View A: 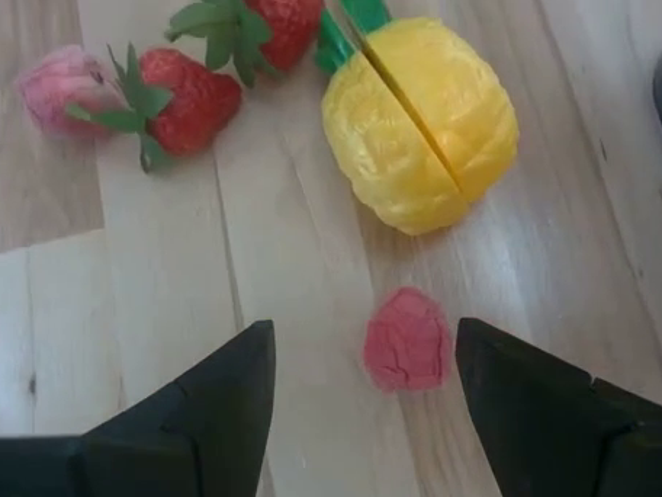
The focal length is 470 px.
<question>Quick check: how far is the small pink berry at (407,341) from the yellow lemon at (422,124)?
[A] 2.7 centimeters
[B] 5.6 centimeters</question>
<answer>[B]</answer>
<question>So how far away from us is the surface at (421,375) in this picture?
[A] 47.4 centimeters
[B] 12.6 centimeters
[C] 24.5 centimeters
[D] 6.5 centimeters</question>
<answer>[B]</answer>
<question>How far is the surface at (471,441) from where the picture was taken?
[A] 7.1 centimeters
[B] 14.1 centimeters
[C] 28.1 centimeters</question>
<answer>[B]</answer>
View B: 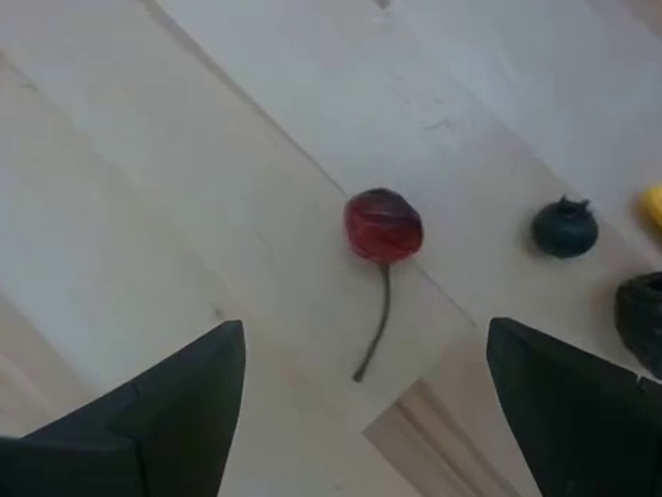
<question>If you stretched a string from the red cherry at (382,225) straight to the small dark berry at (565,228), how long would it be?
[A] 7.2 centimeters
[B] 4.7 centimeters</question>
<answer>[B]</answer>
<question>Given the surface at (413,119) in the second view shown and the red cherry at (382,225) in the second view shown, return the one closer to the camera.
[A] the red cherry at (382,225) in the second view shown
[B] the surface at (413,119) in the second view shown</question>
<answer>[A]</answer>
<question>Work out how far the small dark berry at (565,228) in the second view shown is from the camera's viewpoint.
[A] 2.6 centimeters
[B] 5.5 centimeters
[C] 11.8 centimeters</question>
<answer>[C]</answer>
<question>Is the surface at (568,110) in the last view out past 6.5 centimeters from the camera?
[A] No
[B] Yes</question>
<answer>[B]</answer>
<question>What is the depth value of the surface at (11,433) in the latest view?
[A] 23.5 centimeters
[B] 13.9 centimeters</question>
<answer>[B]</answer>
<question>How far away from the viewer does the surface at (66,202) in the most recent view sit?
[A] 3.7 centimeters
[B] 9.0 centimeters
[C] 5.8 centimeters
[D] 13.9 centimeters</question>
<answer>[D]</answer>
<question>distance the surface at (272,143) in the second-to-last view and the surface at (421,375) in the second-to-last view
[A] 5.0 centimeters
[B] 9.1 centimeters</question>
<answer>[B]</answer>
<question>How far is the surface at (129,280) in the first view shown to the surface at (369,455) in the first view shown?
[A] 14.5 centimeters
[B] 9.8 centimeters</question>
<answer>[B]</answer>
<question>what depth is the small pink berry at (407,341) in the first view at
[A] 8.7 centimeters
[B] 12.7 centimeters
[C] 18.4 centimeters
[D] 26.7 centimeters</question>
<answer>[B]</answer>
